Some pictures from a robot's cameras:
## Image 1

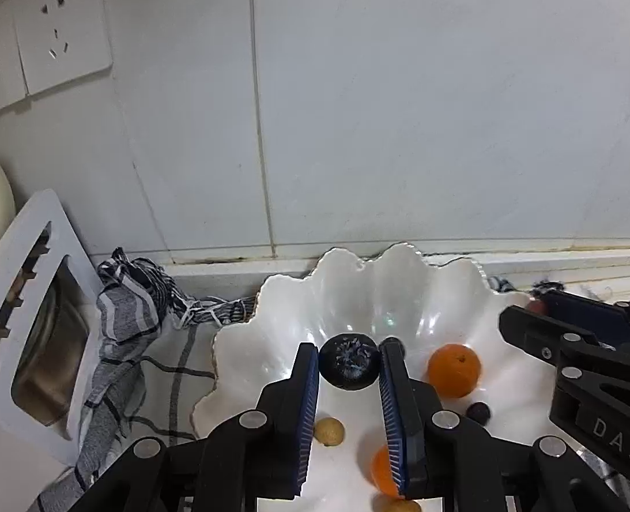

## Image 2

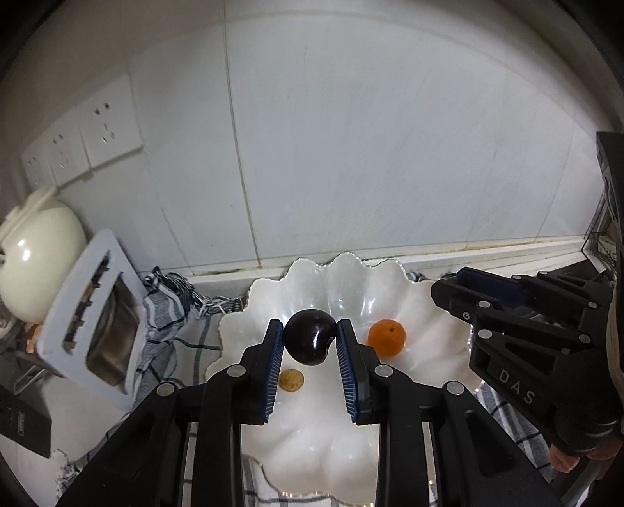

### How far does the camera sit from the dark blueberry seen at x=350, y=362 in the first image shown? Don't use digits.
eleven centimetres

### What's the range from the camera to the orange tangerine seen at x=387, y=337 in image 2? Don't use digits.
twenty-five centimetres

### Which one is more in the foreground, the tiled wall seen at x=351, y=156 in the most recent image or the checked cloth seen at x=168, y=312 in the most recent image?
the tiled wall

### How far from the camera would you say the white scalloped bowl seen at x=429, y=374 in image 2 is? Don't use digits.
twenty-four centimetres

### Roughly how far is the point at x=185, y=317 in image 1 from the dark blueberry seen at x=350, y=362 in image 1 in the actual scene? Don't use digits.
twenty-four centimetres

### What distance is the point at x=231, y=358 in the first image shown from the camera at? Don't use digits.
twenty-four centimetres

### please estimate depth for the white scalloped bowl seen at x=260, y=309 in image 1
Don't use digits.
twenty-seven centimetres

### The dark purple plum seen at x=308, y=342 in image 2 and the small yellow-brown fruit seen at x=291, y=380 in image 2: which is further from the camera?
the small yellow-brown fruit

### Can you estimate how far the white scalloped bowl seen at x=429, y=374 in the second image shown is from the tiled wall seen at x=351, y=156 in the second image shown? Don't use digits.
twenty-six centimetres

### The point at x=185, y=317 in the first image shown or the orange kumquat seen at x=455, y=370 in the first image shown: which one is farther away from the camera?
the point at x=185, y=317 in the first image shown

